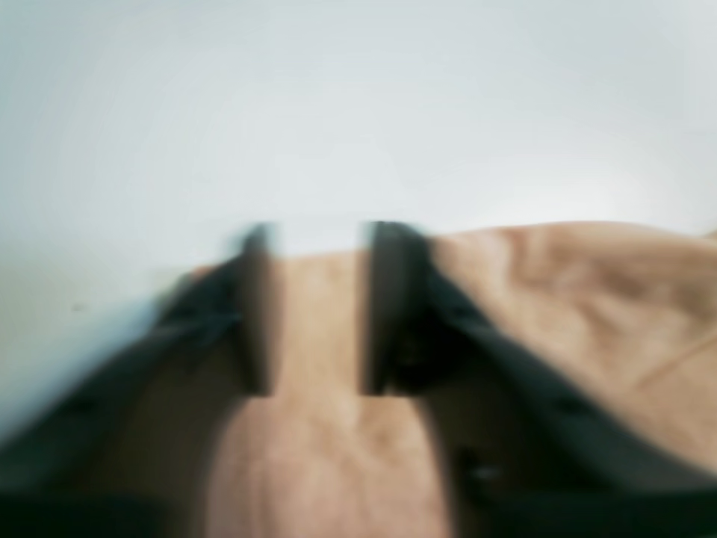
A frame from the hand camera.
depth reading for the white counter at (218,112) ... 16.8 centimeters
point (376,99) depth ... 17.2 centimeters
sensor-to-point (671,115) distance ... 18.2 centimeters
